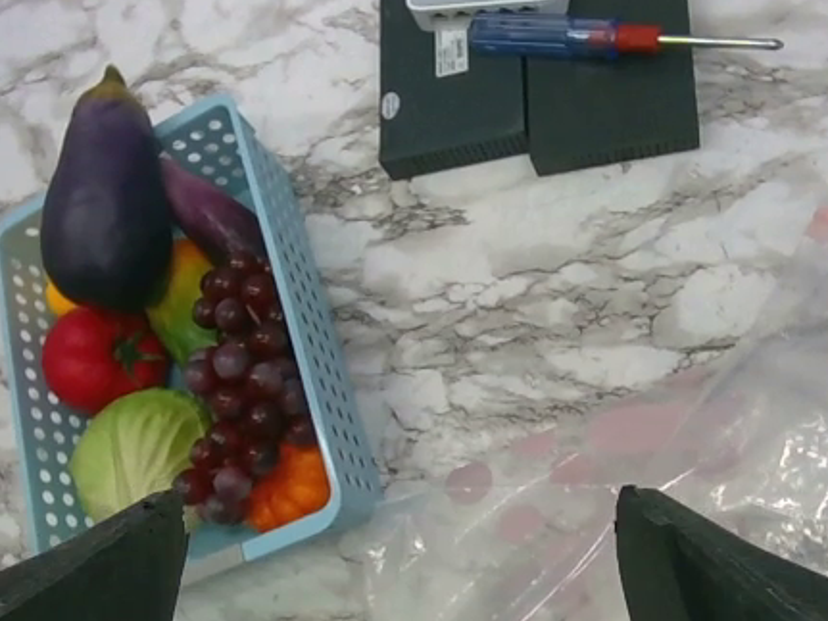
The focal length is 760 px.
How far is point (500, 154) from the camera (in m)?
0.492
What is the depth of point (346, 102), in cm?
55.3
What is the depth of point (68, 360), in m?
0.486
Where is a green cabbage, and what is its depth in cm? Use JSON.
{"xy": [129, 454], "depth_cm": 44.5}
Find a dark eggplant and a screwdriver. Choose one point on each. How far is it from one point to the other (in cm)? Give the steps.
Dark eggplant: at (108, 223), depth ≈ 44.1 cm
Screwdriver: at (523, 35), depth ≈ 46.9 cm
Offset across the image ≈ 27.7 cm
Depth offset = 46.9 - 44.1 = 2.8 cm
Distance = √(offset across the image² + depth offset²) = √(27.7² + 2.8²) = 27.8 cm
